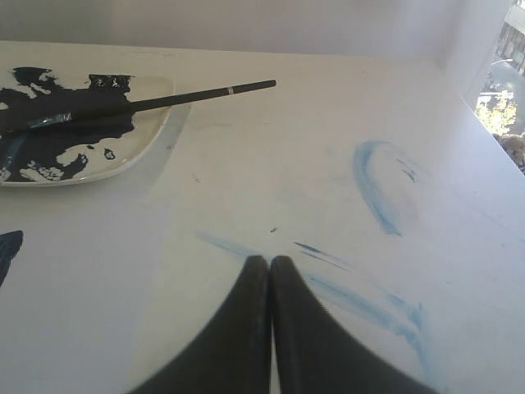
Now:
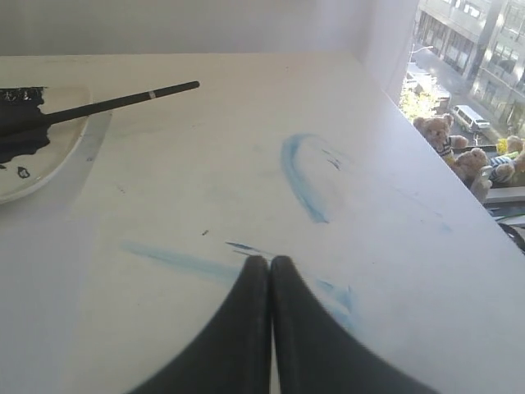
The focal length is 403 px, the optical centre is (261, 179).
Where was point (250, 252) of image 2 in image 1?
[316, 255]
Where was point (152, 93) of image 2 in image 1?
[230, 89]
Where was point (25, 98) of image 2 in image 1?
[114, 84]
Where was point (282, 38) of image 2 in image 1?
[361, 42]
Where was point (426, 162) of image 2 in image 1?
[512, 183]
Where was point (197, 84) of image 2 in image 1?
[274, 83]
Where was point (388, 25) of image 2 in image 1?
[476, 35]
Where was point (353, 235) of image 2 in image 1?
[427, 252]
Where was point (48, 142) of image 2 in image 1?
[133, 128]
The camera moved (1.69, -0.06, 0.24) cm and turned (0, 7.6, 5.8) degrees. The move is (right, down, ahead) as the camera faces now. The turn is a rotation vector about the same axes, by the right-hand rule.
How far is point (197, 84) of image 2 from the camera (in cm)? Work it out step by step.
In image 1: (274, 83)
Lens distortion: small
With the camera's turn undone = (274, 83) rotated by (0, -7.6, -5.8) degrees = (211, 84)
Parallax in x = 211 - 197 = 14 px
Pixels from centre = 211 - 261 = -50 px
Depth = (focal length * move right - pixels from centre * move ahead) / parallax = (403 * 1.69 - (-50) * 0.24) / 14 = (681.07 - (-12)) / 14 = 693.07 / 14 = 49.5 cm
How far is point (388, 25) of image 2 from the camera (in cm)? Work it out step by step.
In image 1: (476, 35)
Lens distortion: small
With the camera's turn undone = (476, 35) rotated by (0, -7.6, -5.8) degrees = (397, 26)
Parallax in x = 397 - 388 = 9 px, too small to triangulate
Depth ~ 74.7 cm
